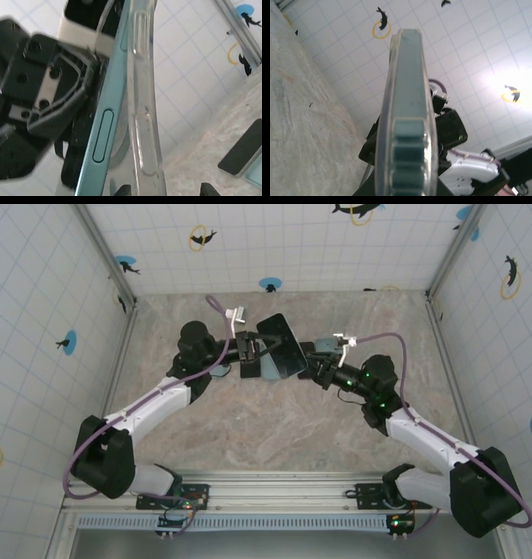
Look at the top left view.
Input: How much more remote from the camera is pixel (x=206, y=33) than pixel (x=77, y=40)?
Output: 59.7 cm more distance.
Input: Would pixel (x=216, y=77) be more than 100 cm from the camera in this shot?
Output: no
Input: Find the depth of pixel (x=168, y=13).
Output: Looks like 77.0 cm.
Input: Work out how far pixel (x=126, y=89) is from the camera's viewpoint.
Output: Close to 9.6 cm.
